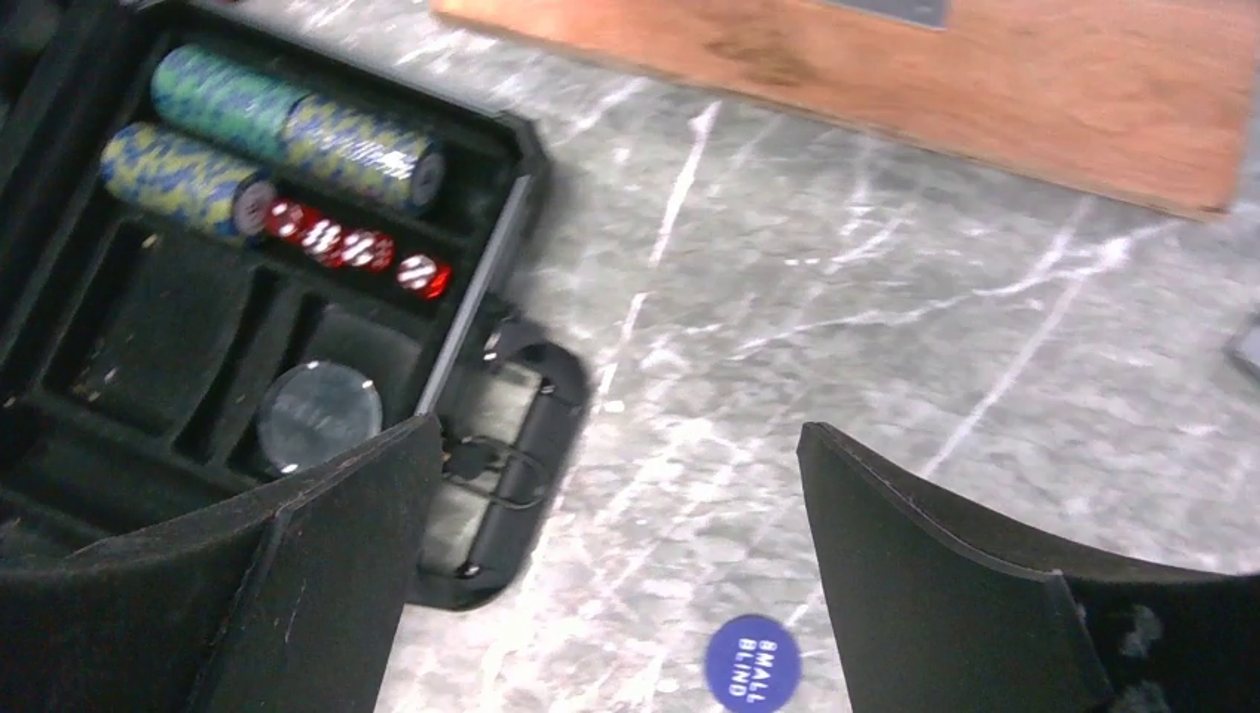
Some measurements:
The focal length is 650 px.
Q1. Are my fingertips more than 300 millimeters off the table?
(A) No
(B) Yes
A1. A

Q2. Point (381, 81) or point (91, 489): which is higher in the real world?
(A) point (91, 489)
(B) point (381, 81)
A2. B

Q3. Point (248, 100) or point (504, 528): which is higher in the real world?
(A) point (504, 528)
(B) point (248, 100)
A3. B

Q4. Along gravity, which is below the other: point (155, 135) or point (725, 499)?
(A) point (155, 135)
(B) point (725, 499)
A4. B

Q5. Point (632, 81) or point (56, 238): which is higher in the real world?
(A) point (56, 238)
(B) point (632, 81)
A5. A

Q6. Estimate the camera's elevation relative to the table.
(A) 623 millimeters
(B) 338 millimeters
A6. B

